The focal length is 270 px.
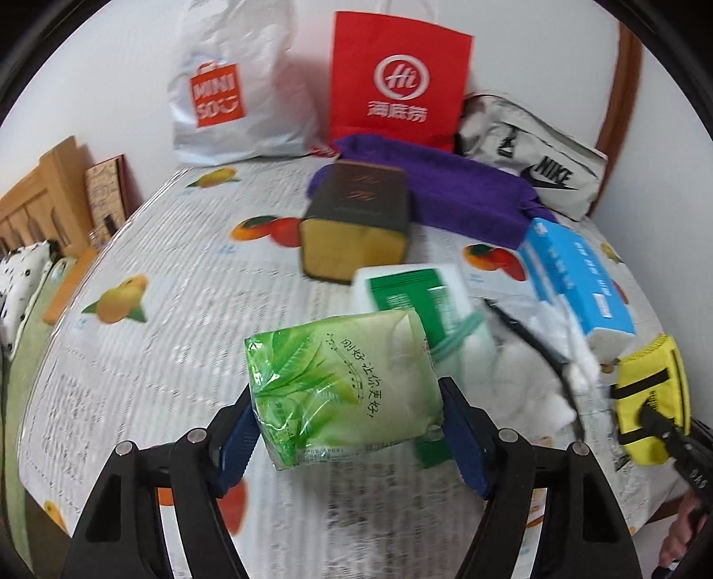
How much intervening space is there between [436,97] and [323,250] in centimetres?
37.8

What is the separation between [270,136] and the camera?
1.135ft

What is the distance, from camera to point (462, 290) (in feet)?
0.62

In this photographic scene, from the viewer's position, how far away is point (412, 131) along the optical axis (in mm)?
396

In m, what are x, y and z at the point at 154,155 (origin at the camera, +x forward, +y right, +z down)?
(0.467, -0.493, -0.384)

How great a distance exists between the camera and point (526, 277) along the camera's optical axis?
26.6cm

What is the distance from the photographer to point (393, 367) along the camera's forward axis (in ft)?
0.32

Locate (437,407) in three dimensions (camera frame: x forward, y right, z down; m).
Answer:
(0.094, 0.032, 0.037)

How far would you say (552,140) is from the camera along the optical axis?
1.106 feet

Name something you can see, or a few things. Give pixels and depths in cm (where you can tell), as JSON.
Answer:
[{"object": "fruit-print cover", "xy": [156, 348], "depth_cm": 16.9}, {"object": "white block", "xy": [459, 291], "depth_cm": 18.8}, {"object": "purple towel", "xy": [464, 196]}, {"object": "red paper bag", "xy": [396, 85], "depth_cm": 33.0}, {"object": "light green tissue pack", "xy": [342, 387], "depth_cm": 9.0}, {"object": "white Miniso bag", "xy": [223, 89]}]

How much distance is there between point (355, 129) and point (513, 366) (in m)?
0.44

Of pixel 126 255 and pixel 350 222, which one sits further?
pixel 126 255

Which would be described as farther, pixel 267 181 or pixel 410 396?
pixel 267 181

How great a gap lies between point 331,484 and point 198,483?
100mm

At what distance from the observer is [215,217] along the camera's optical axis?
0.28 meters

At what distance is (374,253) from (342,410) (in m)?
0.14

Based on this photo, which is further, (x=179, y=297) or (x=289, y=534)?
(x=179, y=297)

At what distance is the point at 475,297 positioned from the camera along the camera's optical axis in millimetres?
234
